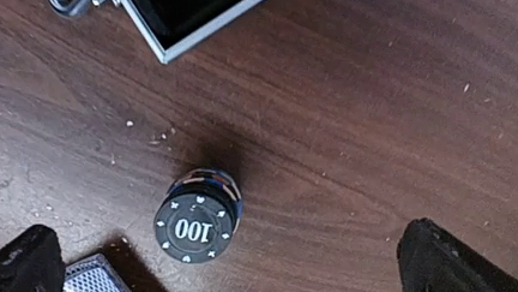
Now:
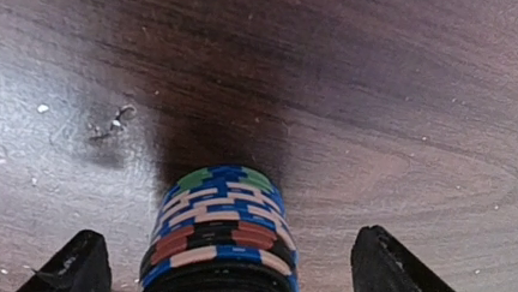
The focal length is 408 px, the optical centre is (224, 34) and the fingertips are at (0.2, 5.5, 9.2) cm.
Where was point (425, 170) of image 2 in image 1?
[326, 195]
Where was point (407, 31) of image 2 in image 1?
[310, 111]
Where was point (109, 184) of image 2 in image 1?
[154, 168]
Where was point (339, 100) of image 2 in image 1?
[273, 142]
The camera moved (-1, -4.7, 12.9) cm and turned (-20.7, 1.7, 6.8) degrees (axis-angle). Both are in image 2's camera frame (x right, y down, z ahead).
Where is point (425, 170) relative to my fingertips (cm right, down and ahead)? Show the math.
In image 1: (326, 195)
Lens distortion: large, but it has little effect on this depth
Corrected for the turn = (326, 195) rotated by (20.7, -1.7, -6.8) degrees = (316, 28)
Parallax in y = 28 − 170 = -142 px
Pixels from centre = 28 − 34 = -6 px
Depth = (focal length × move down − pixels from centre × move ahead) / parallax = (408 × (-4.7) − (-6) × 12.9) / (-142) = (-1917.6 − (-77.4)) / (-142) = -1840.2 / (-142) = 13.0 cm
Right of the camera ≈ 7.3 cm
Down from the camera ≈ 4.9 cm
Offset = (right, down, depth) − fingertips = (7.3, 4.9, 13.0) − (0.2, 5.5, 9.2) = (7.1, -0.6, 3.8) cm
Is that point where the fingertips would close? no
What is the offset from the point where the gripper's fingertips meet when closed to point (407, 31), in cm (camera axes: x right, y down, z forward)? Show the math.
In image 1: (310, 111)
Lens distortion: large, but it has little effect on this depth
Corrected for the turn = (310, 111) rotated by (20.7, -1.7, -6.8) degrees = (297, -48)
Parallax in x = 297 − 407 = -110 px
Pixels from centre = 297 − 224 = 73 px
Depth = (focal length × move right − pixels from centre × move ahead) / parallax = (408 × (-1) − 73 × 12.9) / (-110) = (-408 − 941.7) / (-110) = -1349.7 / (-110) = 12.3 cm
Right of the camera ≈ 5.9 cm
Down from the camera ≈ -0.1 cm
Offset = (right, down, depth) − fingertips = (5.9, -0.1, 12.3) − (0.2, 5.5, 9.2) = (5.7, -5.6, 3.1) cm
Is that point where the fingertips would close? no
